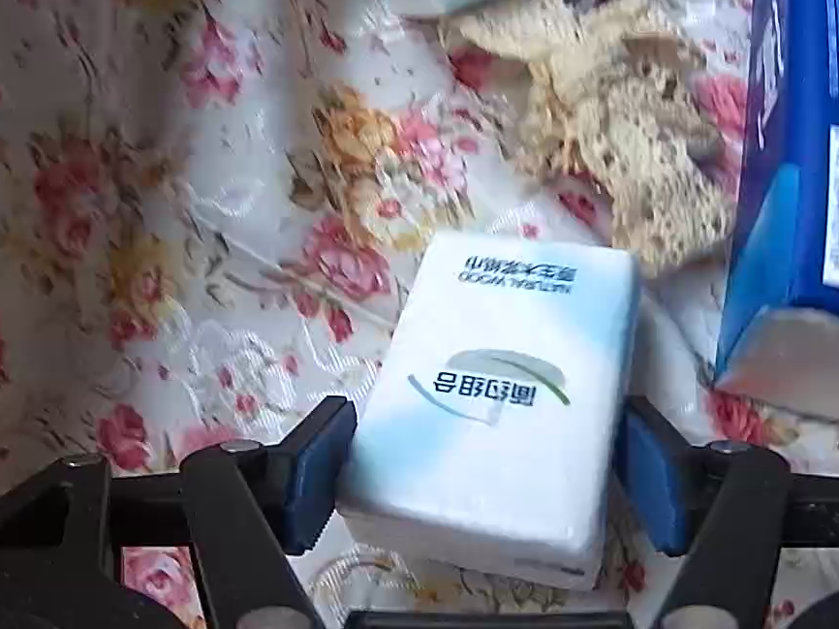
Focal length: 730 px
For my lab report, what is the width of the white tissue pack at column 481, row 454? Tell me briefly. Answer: Maybe 4.6 centimetres.
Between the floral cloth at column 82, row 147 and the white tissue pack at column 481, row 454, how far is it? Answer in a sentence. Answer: I'd say 12.5 centimetres.
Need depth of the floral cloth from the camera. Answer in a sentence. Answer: Its depth is about 16.2 centimetres.
